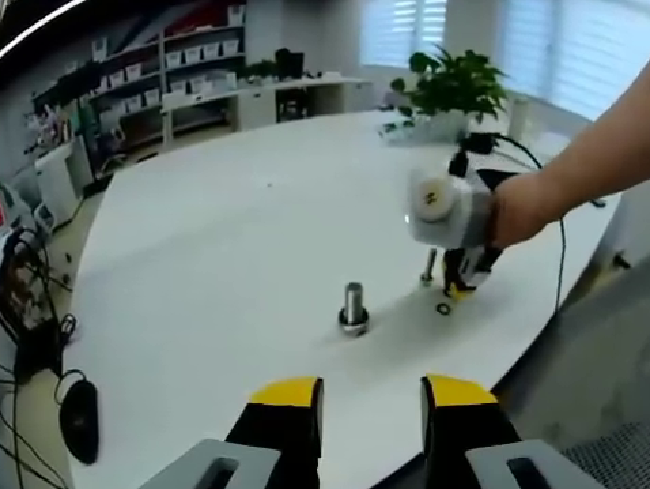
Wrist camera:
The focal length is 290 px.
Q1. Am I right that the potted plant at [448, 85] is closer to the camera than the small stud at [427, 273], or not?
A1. No.

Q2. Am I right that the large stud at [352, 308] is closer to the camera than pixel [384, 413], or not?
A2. No.

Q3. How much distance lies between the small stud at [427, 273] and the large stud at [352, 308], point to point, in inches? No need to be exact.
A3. Roughly 5 inches.

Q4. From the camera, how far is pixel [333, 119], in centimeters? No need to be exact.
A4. It's 122 centimeters away.

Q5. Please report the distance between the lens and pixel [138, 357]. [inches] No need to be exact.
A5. 12 inches from the camera.

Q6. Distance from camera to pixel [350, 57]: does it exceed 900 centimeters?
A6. No.

